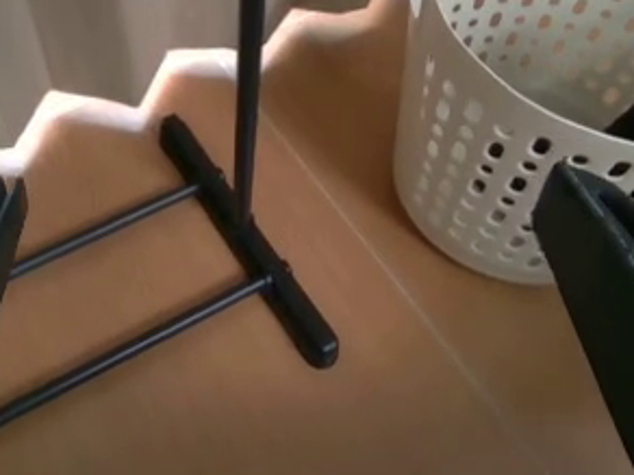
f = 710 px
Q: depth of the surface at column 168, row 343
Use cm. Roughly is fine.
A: Roughly 83 centimetres
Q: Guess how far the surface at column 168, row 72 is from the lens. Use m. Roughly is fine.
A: Roughly 1.06 metres
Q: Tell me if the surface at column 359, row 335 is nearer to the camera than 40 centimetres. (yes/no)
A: No
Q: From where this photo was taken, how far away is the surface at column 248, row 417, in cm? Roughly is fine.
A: Roughly 79 centimetres
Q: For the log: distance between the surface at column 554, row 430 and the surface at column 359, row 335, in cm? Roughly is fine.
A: Roughly 24 centimetres
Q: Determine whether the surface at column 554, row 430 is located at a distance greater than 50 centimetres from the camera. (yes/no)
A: Yes
